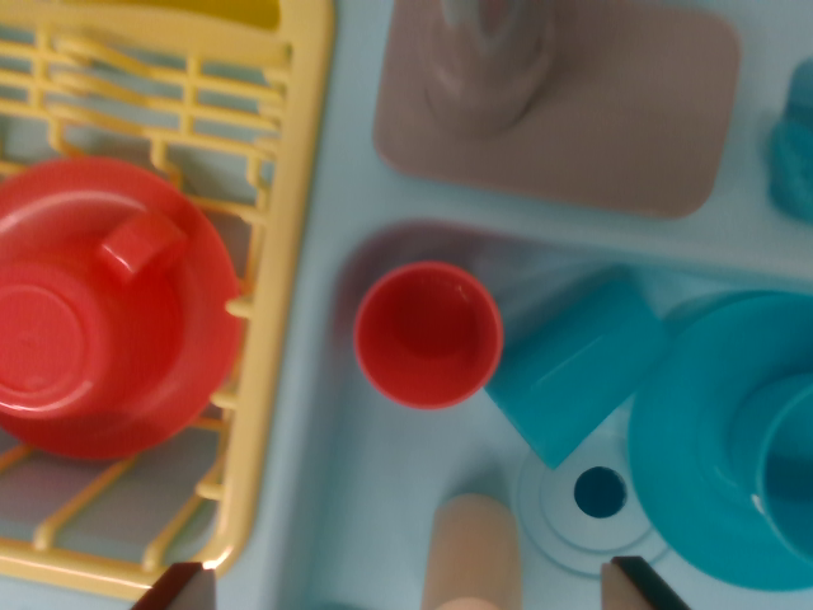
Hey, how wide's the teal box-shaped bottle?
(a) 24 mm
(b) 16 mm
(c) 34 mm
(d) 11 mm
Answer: c
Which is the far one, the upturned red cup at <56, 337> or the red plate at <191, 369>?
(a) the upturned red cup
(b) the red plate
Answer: b
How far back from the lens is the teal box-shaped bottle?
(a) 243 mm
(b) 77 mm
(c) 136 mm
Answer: a
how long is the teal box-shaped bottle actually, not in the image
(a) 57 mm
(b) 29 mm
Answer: a
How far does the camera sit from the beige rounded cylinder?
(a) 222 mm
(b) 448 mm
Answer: a
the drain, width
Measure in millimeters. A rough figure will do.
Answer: 18 mm
